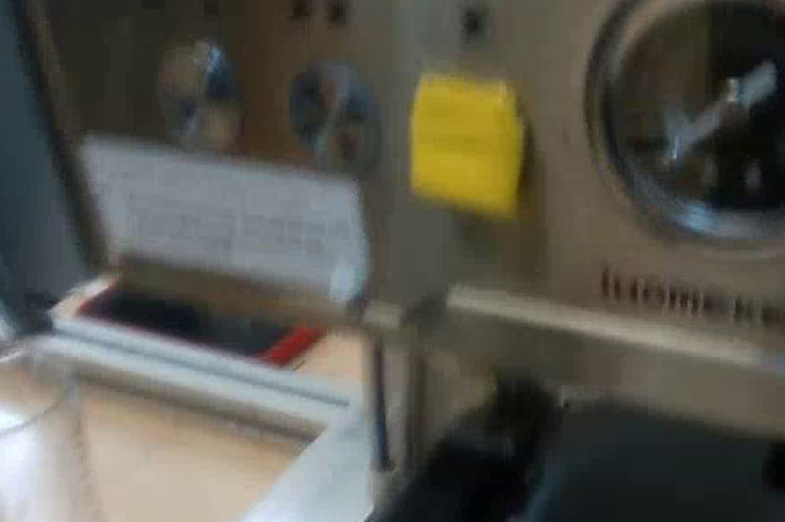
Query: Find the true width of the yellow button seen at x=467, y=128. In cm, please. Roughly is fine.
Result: 2 centimetres
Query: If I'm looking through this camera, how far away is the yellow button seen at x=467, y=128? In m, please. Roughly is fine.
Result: That's 0.18 metres.
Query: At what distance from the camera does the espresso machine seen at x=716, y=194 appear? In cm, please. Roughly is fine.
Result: Approximately 18 centimetres.
